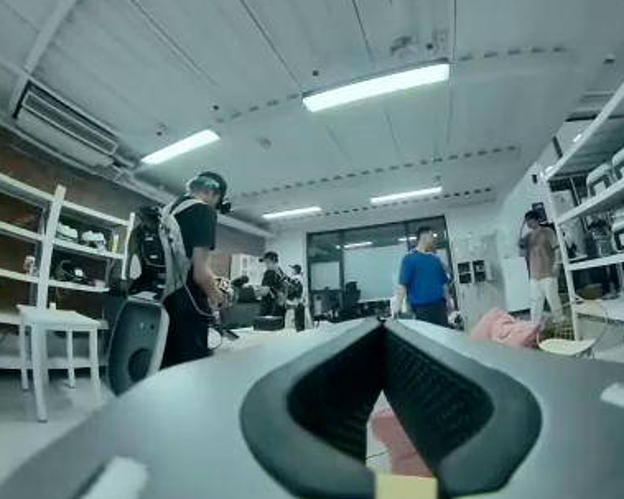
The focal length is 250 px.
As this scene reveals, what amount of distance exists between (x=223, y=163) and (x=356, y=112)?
93.83 inches

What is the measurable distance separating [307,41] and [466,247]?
497.1cm

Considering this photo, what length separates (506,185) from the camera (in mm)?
3652

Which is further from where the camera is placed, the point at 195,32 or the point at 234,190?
the point at 234,190

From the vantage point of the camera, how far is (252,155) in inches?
140.79

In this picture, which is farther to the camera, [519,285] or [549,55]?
[519,285]

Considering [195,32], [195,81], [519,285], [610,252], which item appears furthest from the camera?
[519,285]

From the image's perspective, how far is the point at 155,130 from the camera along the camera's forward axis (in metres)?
3.107

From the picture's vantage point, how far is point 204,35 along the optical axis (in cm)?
166.4

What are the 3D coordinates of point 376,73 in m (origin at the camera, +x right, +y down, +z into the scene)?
(0.507, -1.566, 1.834)

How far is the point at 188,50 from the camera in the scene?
1823 millimetres

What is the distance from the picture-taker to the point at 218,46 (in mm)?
1783

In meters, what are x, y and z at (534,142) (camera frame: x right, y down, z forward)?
(3.012, -1.404, 2.351)

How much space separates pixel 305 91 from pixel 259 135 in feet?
3.392

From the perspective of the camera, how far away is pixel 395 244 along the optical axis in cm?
547.4

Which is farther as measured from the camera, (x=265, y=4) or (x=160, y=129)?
(x=160, y=129)

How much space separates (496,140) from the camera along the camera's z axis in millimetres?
2506

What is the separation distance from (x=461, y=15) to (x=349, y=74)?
3.663 ft

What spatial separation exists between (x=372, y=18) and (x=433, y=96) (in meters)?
1.053

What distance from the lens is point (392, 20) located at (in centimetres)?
132.7

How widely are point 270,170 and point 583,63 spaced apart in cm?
434.8

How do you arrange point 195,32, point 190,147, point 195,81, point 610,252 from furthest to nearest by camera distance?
1. point 190,147
2. point 195,81
3. point 195,32
4. point 610,252

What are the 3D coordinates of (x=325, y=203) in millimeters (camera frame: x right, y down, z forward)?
(258, -963, 5244)
